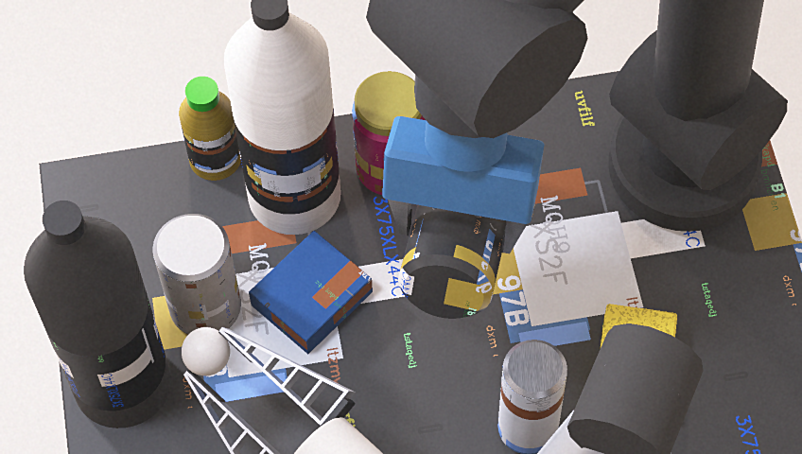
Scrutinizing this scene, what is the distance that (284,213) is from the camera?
1713 millimetres

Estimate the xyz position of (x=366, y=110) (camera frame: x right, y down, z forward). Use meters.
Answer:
(-0.031, -0.104, 1.667)

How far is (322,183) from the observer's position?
1690mm

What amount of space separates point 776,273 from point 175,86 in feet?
4.24

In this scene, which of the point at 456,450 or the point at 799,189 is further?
the point at 799,189

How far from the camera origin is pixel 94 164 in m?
1.79

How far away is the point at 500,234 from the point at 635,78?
0.781 ft

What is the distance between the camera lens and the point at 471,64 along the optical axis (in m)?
1.27

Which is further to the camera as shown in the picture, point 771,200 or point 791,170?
point 791,170

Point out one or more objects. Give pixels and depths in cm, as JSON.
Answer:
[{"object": "jar", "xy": [451, 262], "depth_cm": 145.3}, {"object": "ball", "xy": [205, 351], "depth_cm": 151.4}]

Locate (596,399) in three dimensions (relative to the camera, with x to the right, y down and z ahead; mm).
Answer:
(128, 114, 1230)

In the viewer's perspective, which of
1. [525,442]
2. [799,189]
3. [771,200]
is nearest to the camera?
[525,442]

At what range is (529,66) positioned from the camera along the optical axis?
1291 mm

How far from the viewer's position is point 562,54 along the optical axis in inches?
51.80

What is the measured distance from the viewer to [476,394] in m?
1.67

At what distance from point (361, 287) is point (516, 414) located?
0.681 feet

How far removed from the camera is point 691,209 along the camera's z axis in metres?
1.72

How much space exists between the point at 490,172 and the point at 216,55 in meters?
1.47
